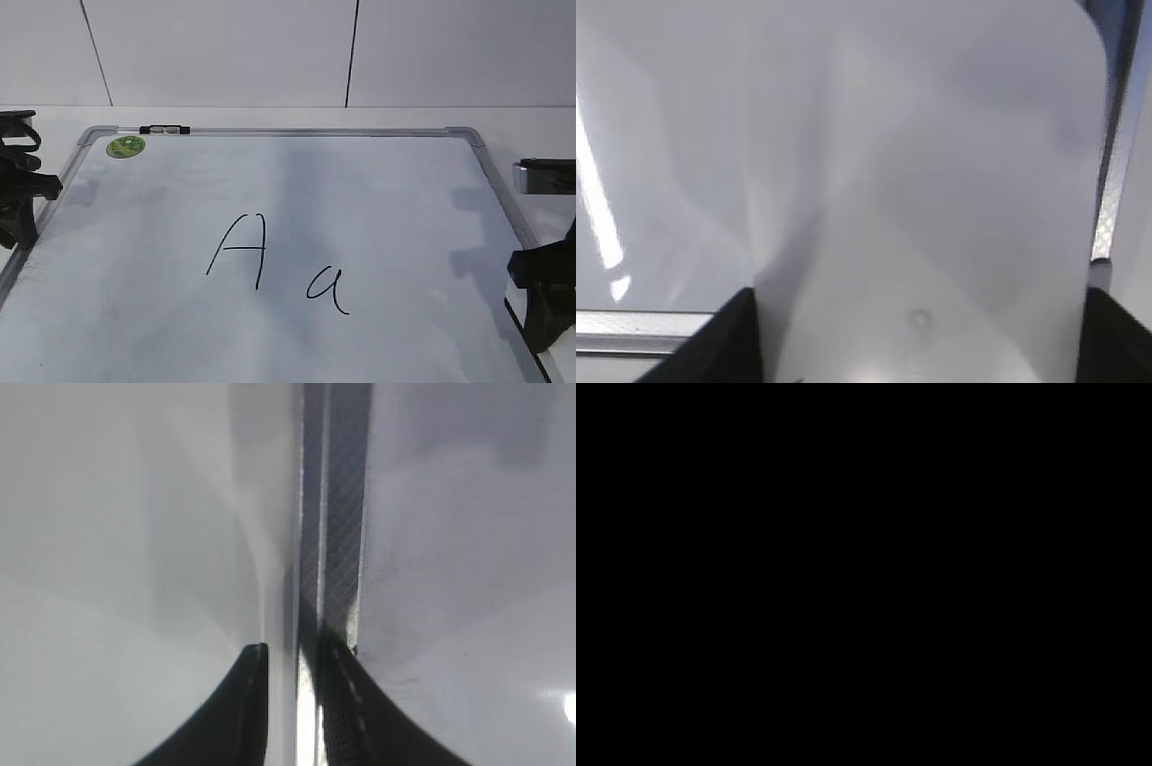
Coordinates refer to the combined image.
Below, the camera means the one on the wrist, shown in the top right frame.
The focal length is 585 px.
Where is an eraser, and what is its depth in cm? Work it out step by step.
Position in the image: (932, 199)
Edge pixels: (754, 243), (1089, 243)
Size in pixels = 1089 - 754 = 335 px
True size: about 5.8 cm
Distance = focal length * true size / size in pixels = 585 * 5.8 / 335 = 10.1 cm
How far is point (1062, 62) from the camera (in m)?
0.092
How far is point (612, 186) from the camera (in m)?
0.189
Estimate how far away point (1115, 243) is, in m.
0.203
